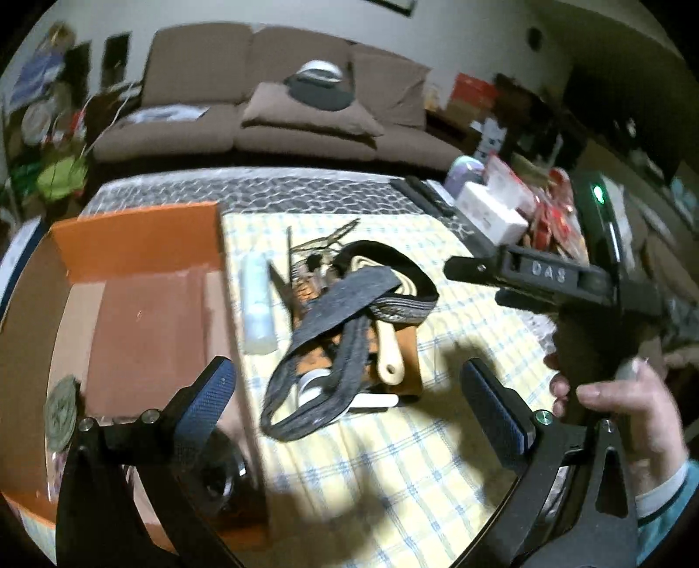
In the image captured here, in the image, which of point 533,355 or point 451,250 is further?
point 451,250

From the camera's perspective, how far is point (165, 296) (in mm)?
255

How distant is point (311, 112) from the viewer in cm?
86.7

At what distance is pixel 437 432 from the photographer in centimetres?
23.5

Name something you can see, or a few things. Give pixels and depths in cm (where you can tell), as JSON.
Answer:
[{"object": "orange cardboard box", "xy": [135, 244], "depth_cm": 23.5}, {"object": "white-blue tube", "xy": [257, 306], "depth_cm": 25.6}, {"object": "grey strap", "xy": [345, 302], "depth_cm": 25.5}, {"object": "wooden handle", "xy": [389, 349], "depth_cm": 25.0}, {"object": "green-grey disc", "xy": [59, 410]}]

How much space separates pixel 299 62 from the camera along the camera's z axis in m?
1.117

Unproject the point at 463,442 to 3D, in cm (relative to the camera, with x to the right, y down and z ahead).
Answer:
(12.3, 17.0, 23.1)

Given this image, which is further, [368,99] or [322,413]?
[368,99]

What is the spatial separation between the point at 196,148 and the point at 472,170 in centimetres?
91.9

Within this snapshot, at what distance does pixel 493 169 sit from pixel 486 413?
0.671 metres

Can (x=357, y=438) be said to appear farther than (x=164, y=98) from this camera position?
No

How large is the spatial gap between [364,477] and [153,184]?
0.591 metres

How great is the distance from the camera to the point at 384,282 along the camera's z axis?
0.279m

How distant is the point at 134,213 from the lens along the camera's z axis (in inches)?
8.43

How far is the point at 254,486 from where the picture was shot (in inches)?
6.22

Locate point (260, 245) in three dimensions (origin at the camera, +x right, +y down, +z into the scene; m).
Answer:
(-0.123, -0.052, 0.364)

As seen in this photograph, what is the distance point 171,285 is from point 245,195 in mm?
246

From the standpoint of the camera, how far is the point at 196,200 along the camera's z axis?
41.0 cm
